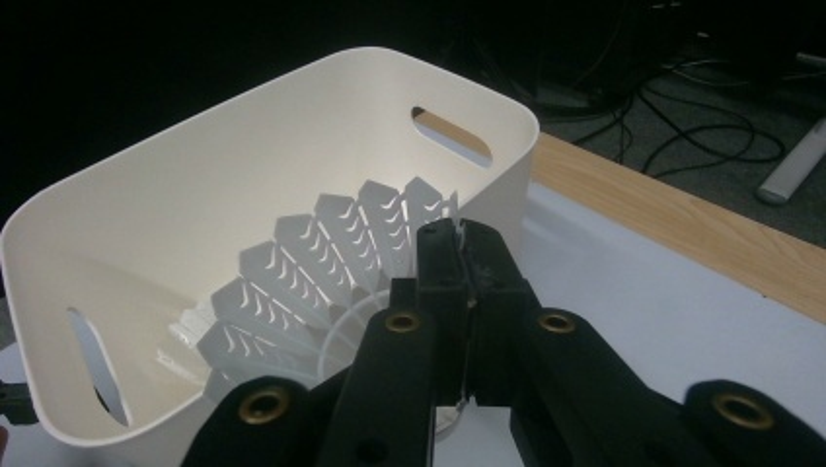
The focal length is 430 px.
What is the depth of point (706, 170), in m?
1.260
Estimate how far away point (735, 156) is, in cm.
128.1
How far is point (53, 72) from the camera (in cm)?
89.1
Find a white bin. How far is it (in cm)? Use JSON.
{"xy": [125, 242], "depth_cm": 27.8}
